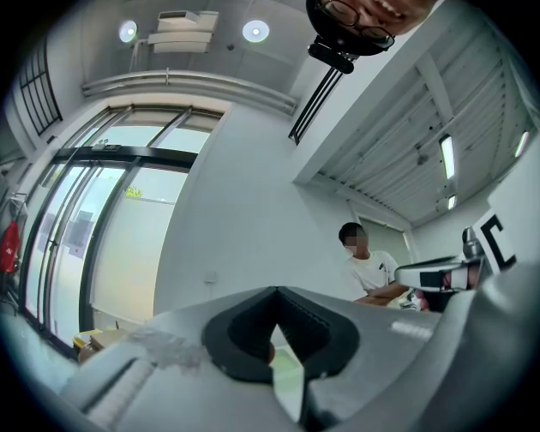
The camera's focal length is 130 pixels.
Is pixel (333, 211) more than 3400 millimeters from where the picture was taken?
nope
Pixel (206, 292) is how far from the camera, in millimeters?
757
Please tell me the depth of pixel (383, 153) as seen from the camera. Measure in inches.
52.1
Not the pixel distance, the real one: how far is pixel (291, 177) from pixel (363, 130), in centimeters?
108.3
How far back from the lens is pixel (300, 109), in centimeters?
242.7
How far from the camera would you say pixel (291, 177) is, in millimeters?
1643
